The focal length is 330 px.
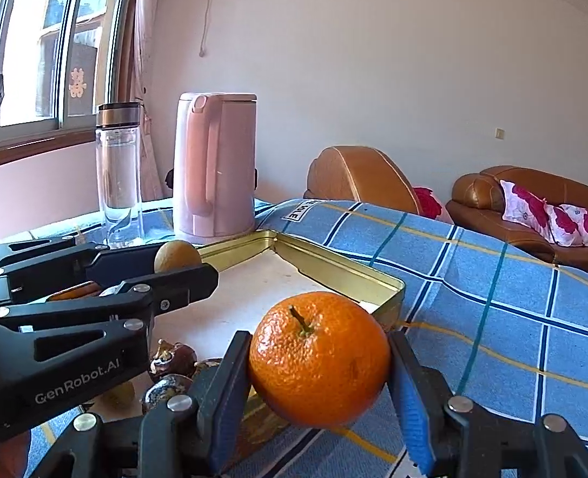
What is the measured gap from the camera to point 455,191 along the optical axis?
8.168ft

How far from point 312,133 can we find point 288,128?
0.617ft

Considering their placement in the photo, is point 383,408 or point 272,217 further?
point 272,217

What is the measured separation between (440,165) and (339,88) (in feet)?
3.40

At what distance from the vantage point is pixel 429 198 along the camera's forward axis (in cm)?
197.8

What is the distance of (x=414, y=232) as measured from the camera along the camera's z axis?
44.6 cm

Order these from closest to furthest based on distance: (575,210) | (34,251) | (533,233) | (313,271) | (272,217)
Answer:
1. (34,251)
2. (313,271)
3. (272,217)
4. (533,233)
5. (575,210)

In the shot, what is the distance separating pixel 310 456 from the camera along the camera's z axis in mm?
177

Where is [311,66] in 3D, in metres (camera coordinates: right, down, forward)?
(0.117, -1.317, 2.294)

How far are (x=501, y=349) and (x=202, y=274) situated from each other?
0.963 feet

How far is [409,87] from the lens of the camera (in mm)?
2325

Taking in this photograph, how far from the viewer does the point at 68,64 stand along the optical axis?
4.277 ft

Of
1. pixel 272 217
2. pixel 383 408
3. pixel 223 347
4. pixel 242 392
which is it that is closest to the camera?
pixel 242 392

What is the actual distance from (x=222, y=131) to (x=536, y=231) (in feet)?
7.59

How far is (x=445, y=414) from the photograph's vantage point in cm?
6.5

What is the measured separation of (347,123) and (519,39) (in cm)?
188.5

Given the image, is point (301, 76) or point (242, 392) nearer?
point (242, 392)

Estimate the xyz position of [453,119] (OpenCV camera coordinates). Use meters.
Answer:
(1.297, -1.007, 2.392)

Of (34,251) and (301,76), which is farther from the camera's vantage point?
(301,76)

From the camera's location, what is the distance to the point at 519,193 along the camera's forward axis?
205.2 cm

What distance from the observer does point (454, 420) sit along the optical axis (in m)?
0.06

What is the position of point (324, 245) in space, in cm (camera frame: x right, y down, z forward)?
(4.3, 0.9, 46.7)

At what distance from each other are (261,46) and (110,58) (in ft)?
3.71
